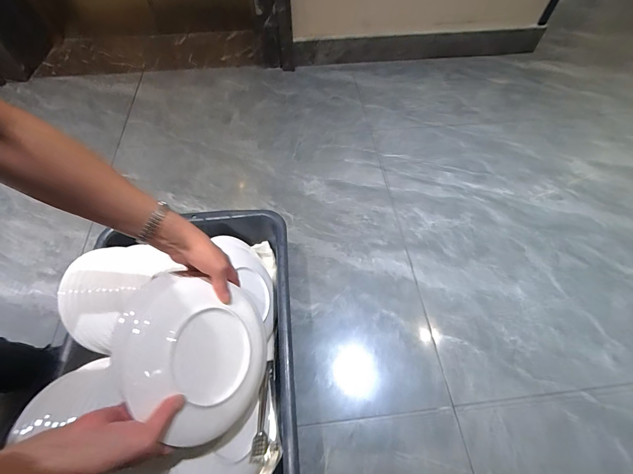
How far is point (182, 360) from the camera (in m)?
0.396
